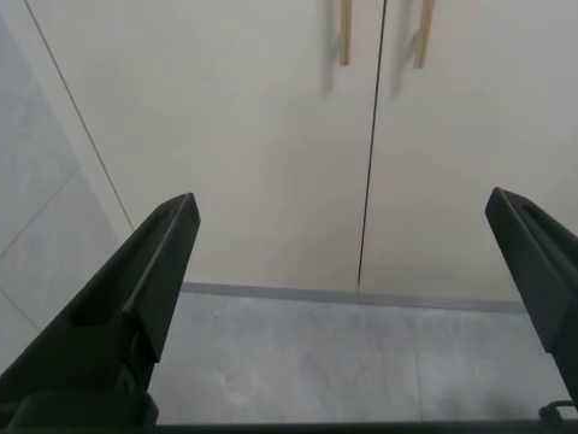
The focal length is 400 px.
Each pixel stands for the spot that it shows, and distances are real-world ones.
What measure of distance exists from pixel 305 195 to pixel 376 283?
0.24 meters

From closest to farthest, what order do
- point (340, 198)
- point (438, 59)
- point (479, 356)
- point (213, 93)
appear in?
1. point (438, 59)
2. point (213, 93)
3. point (340, 198)
4. point (479, 356)

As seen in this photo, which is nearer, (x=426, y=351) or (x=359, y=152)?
(x=359, y=152)

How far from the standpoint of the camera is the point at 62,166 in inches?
22.35

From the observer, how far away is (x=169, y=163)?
0.58 metres

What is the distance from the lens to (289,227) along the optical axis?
634mm

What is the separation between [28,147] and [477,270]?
2.266 ft

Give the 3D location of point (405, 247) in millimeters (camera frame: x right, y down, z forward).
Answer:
(192, 51, 631)

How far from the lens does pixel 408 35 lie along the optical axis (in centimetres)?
40.8

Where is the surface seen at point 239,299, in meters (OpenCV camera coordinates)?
(-0.107, 0.178, 0.847)

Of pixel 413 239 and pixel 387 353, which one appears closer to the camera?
pixel 413 239

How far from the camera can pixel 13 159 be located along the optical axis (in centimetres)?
49.2

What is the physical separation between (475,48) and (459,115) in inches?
3.13

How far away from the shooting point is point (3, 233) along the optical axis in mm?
484

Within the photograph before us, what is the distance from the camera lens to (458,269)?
0.65m

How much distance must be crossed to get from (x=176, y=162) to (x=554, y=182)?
53.1 cm

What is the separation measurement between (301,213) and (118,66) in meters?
0.31

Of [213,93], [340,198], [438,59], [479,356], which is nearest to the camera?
[438,59]

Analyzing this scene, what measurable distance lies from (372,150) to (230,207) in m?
0.24

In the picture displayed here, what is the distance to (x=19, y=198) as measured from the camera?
0.50 meters

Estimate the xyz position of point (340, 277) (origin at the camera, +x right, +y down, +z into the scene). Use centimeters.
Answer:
(9.4, 11.1, 70.7)

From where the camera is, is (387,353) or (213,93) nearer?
(213,93)

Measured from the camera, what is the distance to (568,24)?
374 mm
